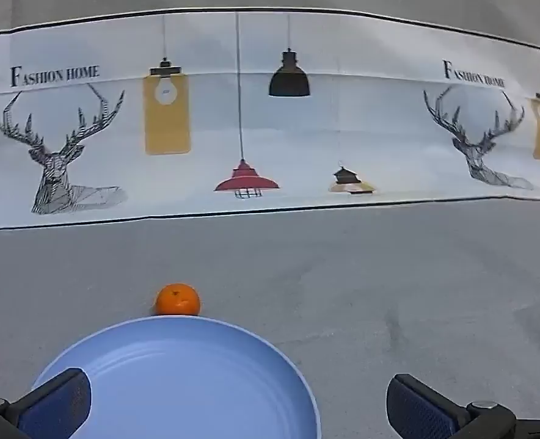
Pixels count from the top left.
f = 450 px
**Question:** Estimate the camera's range to the spot at pixel [145, 75].
A: 268 mm B: 584 mm C: 123 mm
**Answer:** B

**Question:** Depth check: which is nearer the camera, the spot at pixel [142, 100] or the spot at pixel [432, 415]?
A: the spot at pixel [432, 415] B: the spot at pixel [142, 100]
**Answer:** A

**Question:** Please report the distance between the lens and the spot at pixel [185, 432].
A: 282 mm B: 613 mm
**Answer:** A

**Question:** What's the camera depth reading for the spot at pixel [349, 20]?
A: 1435 mm B: 597 mm C: 926 mm
**Answer:** B

**Question:** Does the spot at pixel [5, 82] appear deeper in the image than the spot at pixel [412, 262]?
A: No B: Yes
**Answer:** B

